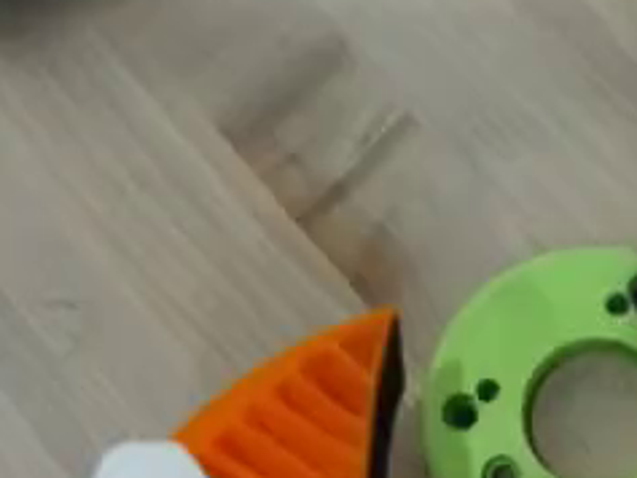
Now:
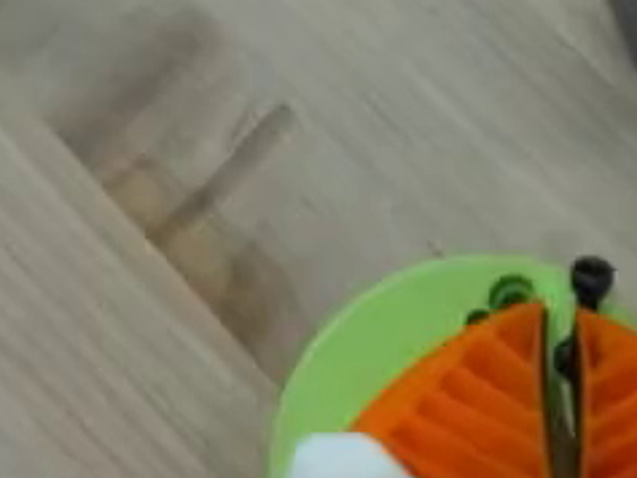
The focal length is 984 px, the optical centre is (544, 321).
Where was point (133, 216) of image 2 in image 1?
[283, 202]
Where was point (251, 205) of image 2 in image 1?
[381, 196]
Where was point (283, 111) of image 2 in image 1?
[408, 120]
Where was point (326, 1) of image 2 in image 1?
[445, 30]
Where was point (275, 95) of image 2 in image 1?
[402, 106]
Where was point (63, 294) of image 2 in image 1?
[225, 264]
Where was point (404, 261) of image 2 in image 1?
[507, 247]
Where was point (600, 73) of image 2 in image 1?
out of view
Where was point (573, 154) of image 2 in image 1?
out of view
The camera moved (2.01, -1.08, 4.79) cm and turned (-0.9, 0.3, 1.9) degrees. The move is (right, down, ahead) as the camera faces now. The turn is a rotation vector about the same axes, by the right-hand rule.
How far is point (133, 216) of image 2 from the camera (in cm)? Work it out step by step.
In image 1: (283, 202)
Lens distortion: small
With the camera's turn undone = (283, 202) rotated by (0.9, -0.3, -1.9) degrees = (273, 195)
Shift in x = 273 - 133 = 140 px
Pixels from centre = 273 - 544 = -271 px
Depth = (focal length * move right - pixels from centre * move ahead) / shift = (984 * 2.01 - (-271) * 4.79) / 140 = (1977.84 - (-1298.09)) / 140 = 3275.93 / 140 = 23.4 cm
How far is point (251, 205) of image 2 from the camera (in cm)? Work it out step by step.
In image 1: (381, 196)
Lens distortion: small
With the camera's turn undone = (381, 196) rotated by (0.9, -0.3, -1.9) degrees = (371, 186)
Shift in x = 371 - 251 = 120 px
Pixels from centre = 371 - 544 = -173 px
Depth = (focal length * move right - pixels from centre * move ahead) / shift = (984 * 2.01 - (-173) * 4.79) / 120 = (1977.84 - (-828.67)) / 120 = 2806.51 / 120 = 23.4 cm
